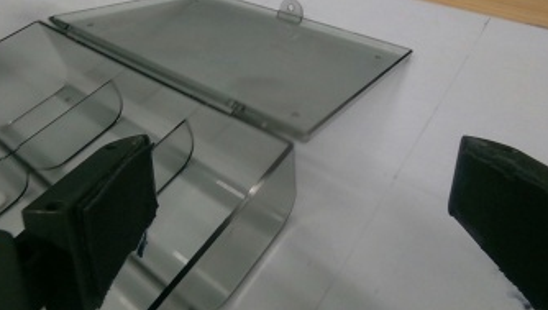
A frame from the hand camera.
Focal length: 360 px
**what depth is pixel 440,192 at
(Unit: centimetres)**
Depth: 15.8 centimetres.

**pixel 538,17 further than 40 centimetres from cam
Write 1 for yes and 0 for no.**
0

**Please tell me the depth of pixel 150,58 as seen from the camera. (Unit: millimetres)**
It's about 244 millimetres away.

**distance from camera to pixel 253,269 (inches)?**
5.7 inches, roughly.

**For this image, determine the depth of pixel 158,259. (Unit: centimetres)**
Looks like 15.1 centimetres.

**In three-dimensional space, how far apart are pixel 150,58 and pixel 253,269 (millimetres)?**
Looks like 169 millimetres.

